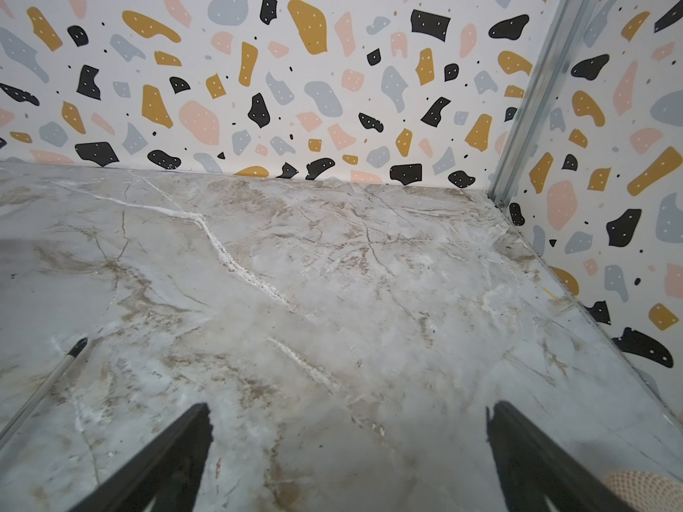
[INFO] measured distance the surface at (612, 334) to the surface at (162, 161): 0.654 m
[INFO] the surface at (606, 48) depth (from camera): 0.326 m
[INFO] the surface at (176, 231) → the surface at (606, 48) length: 0.539 m
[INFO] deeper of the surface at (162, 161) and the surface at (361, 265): the surface at (162, 161)
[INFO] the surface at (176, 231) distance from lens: 0.331 m
